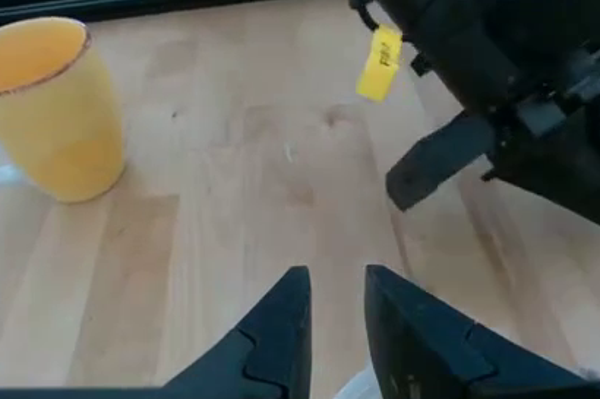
So how far away from us is the orange mug in this picture? (Unit: centimeters) Just the number.
27.9
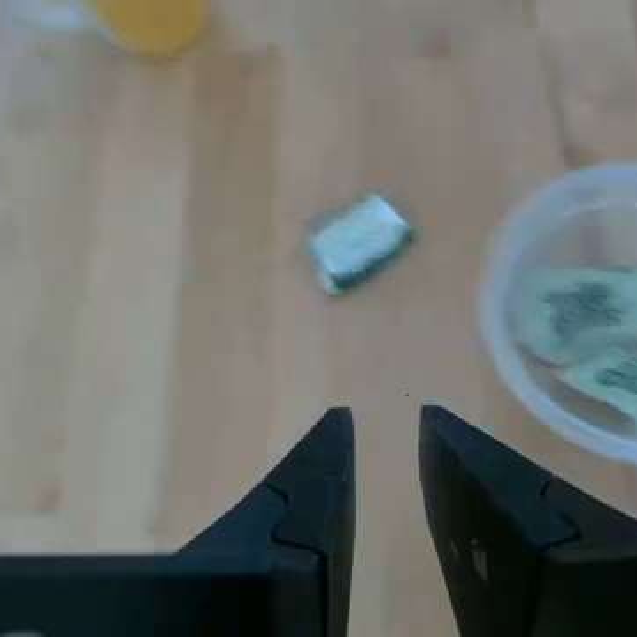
So how far away from us is the orange mug in this picture? (Unit: centimeters) Just the number.
30.7
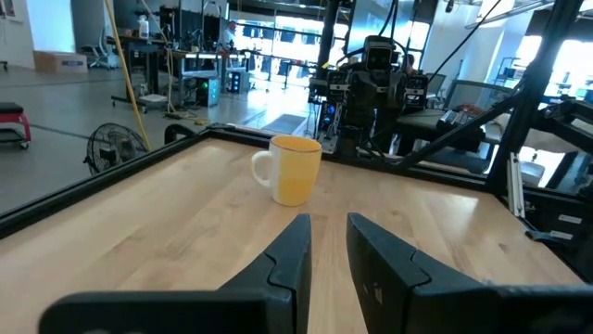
So how far away from us is the orange mug in this picture? (Unit: centimeters) Just the number.
46.0
